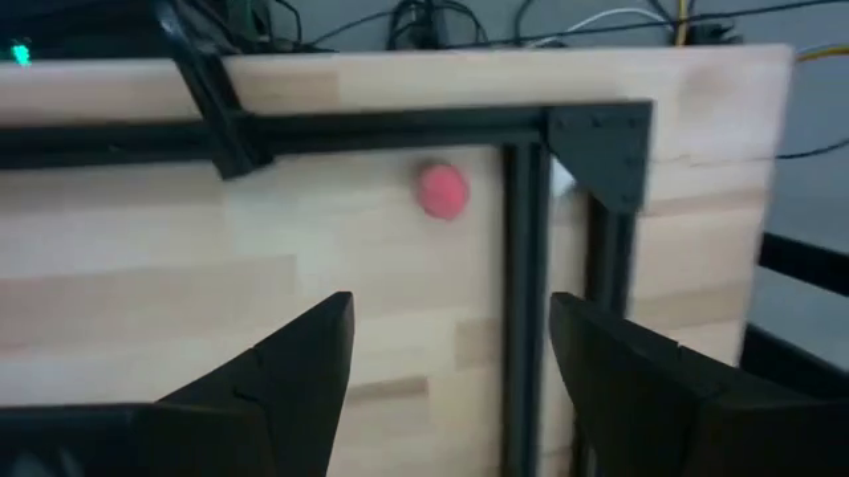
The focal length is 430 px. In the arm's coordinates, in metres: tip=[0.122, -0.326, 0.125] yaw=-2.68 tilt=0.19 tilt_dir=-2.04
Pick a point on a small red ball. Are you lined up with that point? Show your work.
Small red ball: pixel (443, 188)
Spot straight below the gripper: (401, 212)
Offset right in the picture ≈ 0.019 m
Offset up in the picture ≈ 0.016 m
Picture right, in the arm's axes = (cos(yaw), sin(yaw)) = (cos(-2.68), sin(-2.68)) = (-0.895, -0.445)
Picture up, in the arm's axes = (-sin(yaw), cos(yaw)) = (0.445, -0.895)
Move = offset right * picture right + offset up * picture up = 0.019 * (-0.895, -0.445) + 0.016 * (0.445, -0.895) = (-0.010, -0.023) m
Goal = tip + move = (0.122, -0.326) + (-0.010, -0.023) = (0.112, -0.349) m
Length of the move = sqrt((-0.010)^2 + (-0.023)^2) = 0.025 m
Lined up (within 0.02 m)? 0.025 >= 0.02, so no
